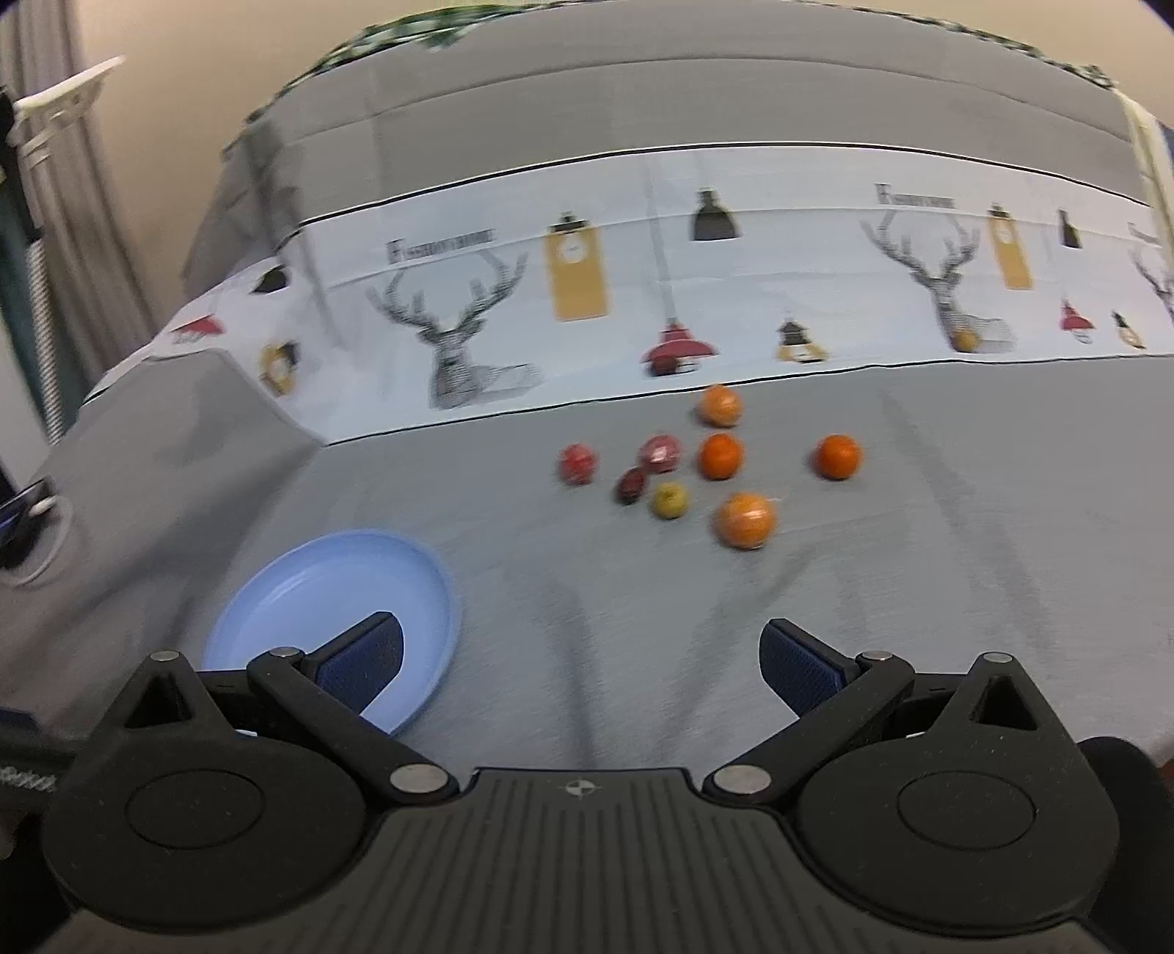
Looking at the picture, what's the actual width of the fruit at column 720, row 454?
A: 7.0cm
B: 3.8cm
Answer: B
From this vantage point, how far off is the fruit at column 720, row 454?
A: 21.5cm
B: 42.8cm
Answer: B
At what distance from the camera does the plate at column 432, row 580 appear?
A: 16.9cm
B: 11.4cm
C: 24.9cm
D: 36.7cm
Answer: D
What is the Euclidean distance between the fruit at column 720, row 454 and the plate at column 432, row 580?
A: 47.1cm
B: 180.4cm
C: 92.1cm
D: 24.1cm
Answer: D
